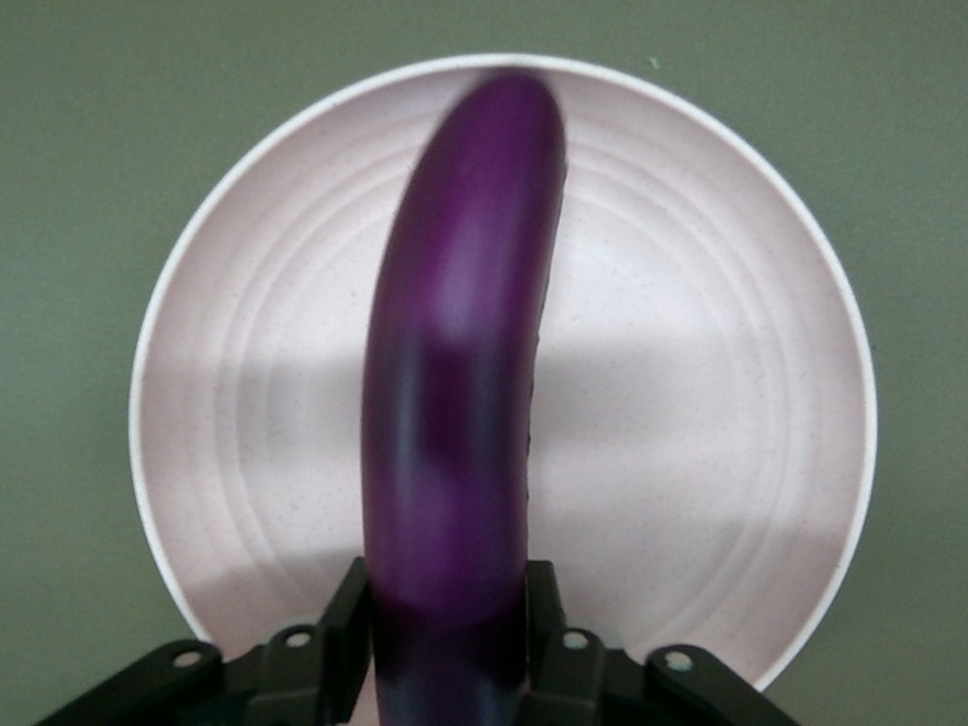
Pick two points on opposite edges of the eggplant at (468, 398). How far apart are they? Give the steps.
Actual size ≈ 3.8 cm
Edge pixels: (364, 390), (529, 404)
Size in pixels = √((529 - 364)² + (404 - 390)²) = 166 px
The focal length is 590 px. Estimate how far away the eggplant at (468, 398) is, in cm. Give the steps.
Distance = focal length × actual size / size in pixels = 590 × 3.8 / 166 = 13.5 cm
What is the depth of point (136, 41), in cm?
17.0
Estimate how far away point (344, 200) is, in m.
0.163
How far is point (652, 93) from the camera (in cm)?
14.4
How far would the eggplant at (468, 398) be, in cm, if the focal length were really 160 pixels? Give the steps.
Distance = focal length × actual size / size in pixels = 160 × 3.8 / 166 = 3.7 cm
